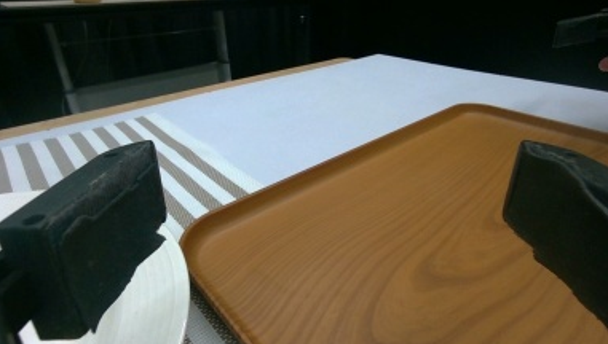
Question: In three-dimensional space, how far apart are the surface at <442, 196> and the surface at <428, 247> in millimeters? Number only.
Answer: 62

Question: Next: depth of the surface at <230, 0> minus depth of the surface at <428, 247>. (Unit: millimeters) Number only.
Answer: 919

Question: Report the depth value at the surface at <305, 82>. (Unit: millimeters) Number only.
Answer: 560

